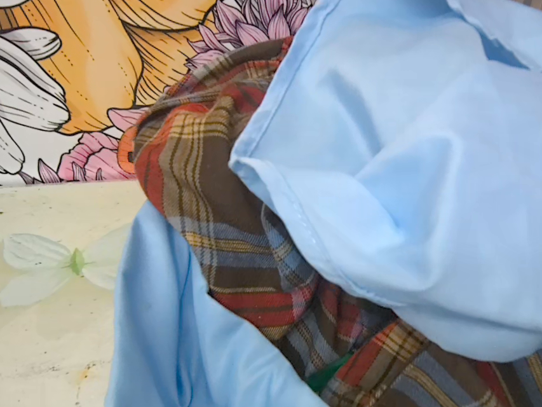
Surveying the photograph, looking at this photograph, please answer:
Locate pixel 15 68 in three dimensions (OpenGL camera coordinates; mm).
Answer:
(-206, 99, -422)

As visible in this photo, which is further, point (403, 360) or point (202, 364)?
point (202, 364)

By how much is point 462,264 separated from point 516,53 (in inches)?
4.34

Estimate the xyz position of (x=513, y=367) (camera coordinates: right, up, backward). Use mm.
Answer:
(106, -67, -165)

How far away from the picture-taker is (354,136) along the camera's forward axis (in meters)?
0.183

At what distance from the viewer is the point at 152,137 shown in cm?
25.5

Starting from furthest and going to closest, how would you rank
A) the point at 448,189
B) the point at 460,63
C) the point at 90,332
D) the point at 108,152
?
1. the point at 108,152
2. the point at 90,332
3. the point at 460,63
4. the point at 448,189

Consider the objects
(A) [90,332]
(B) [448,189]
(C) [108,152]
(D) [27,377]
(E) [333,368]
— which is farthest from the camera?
(C) [108,152]

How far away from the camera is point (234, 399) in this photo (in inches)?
8.08

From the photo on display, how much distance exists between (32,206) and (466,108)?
366 mm

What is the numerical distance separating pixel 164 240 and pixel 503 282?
0.172 meters

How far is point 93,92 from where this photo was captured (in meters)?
0.435

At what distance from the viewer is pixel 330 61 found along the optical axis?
0.675 feet

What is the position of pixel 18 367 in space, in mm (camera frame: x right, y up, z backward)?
(-143, -90, -264)

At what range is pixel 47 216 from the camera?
1.281 feet

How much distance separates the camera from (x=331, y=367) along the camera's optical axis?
0.210m

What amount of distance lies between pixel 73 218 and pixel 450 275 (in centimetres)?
33.3

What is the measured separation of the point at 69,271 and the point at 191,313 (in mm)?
143

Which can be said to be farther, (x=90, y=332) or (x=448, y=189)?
(x=90, y=332)

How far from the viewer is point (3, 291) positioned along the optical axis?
318 mm

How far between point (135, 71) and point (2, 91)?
11.0cm

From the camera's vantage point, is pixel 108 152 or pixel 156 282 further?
pixel 108 152

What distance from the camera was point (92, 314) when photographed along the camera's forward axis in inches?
11.56
